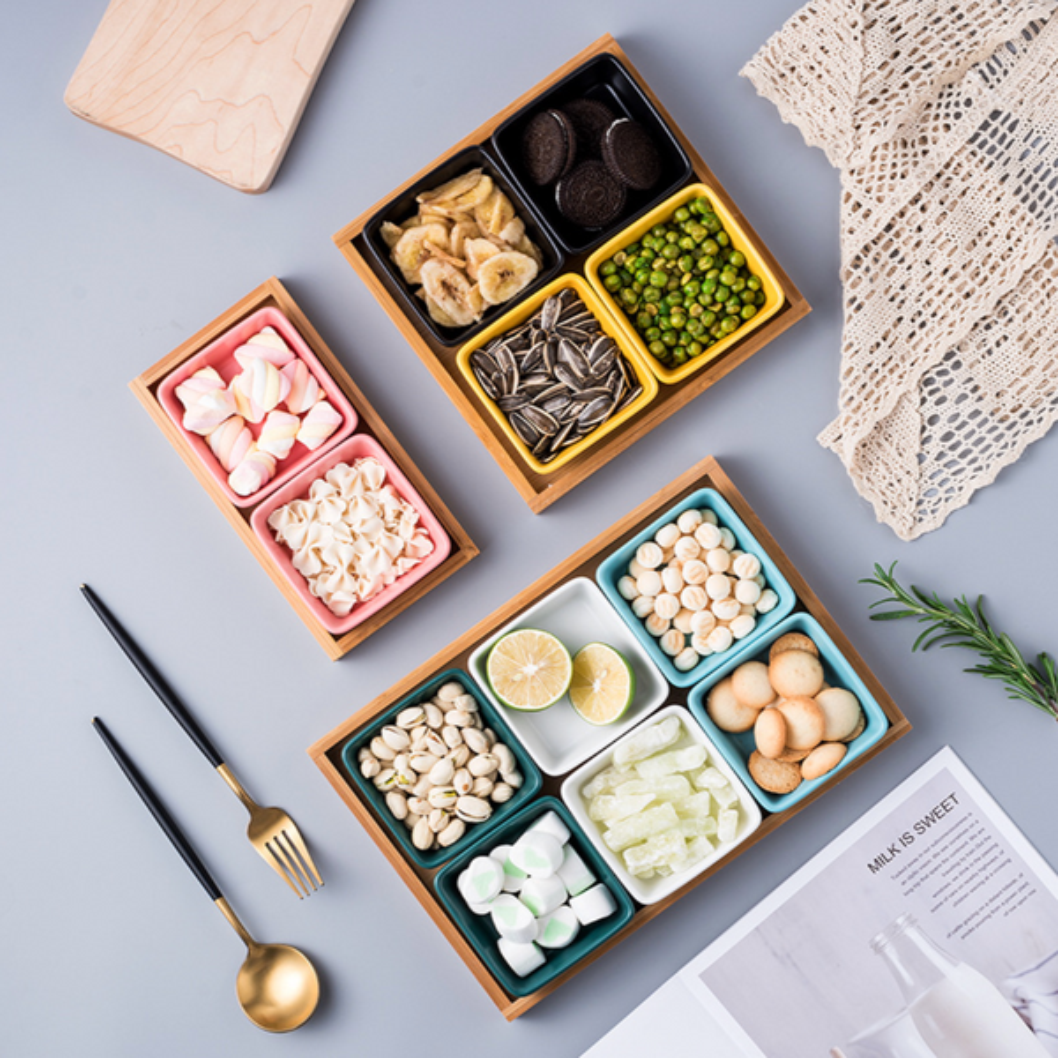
1. What's the actual width across the snack tray set near (589,745) (inches)? Return JSON.
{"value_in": 7.6}
2. What's the biggest dimension of the gold fork (inches)? Return JSON.
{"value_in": 9.1}
3. Judging by the image, how wide do you think the teal ceramic bowl near (831,676) is (inches)? Return JSON.
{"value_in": 3.4}
